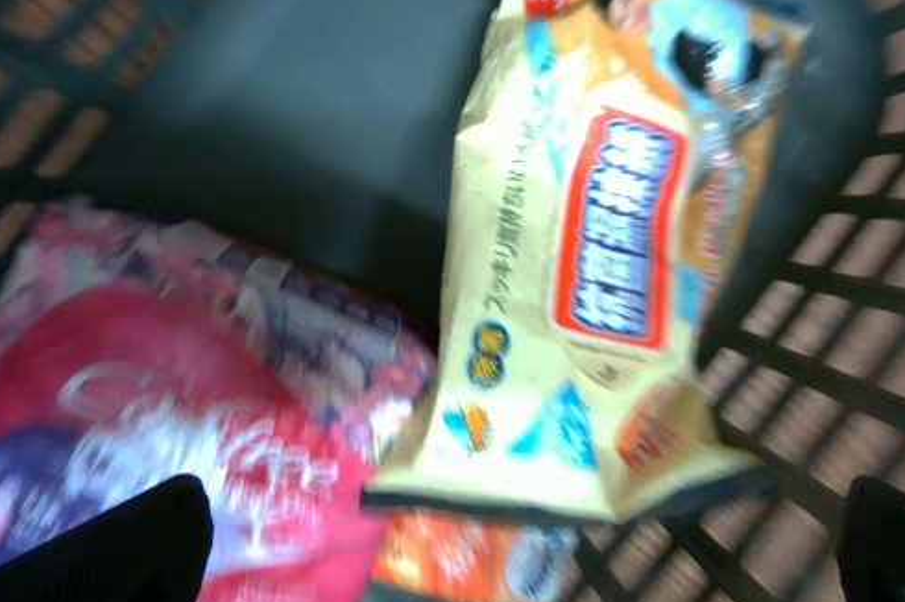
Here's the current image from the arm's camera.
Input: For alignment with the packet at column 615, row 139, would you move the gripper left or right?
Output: Right, as far as I can tell.
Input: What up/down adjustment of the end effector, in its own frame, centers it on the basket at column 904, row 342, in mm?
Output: The TCP, moving up or down in gripper coordinates to center on the basket at column 904, row 342, needs to go 26mm down.
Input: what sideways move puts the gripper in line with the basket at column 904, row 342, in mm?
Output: 127mm right to line up with the basket at column 904, row 342.
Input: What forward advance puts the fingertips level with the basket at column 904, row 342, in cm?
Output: Around 9.6cm forward.
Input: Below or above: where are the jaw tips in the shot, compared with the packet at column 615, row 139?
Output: The jaw tips appear below the packet at column 615, row 139 in the shot.
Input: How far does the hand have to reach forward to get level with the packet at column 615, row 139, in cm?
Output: 14.3cm more.
